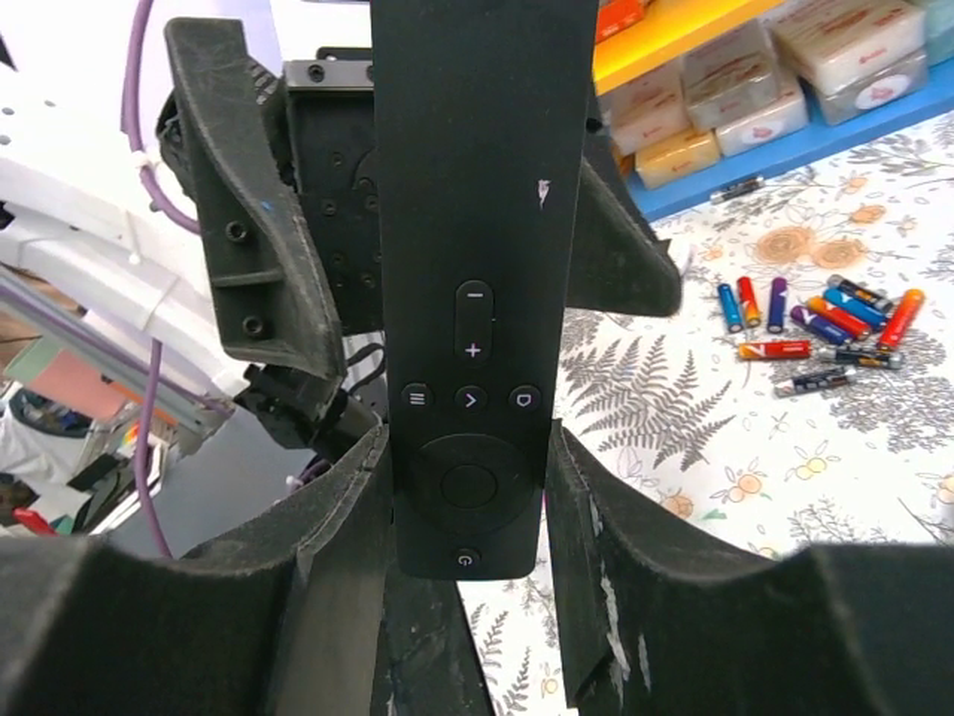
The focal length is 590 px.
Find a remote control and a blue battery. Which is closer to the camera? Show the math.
Remote control: pixel (482, 81), depth ≈ 10.0 cm
Blue battery: pixel (875, 319), depth ≈ 34.6 cm
Compare the depths: 10.0 < 34.6
Closer to the camera: remote control
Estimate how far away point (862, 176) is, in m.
0.43
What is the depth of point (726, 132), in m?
0.50
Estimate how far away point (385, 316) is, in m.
0.12
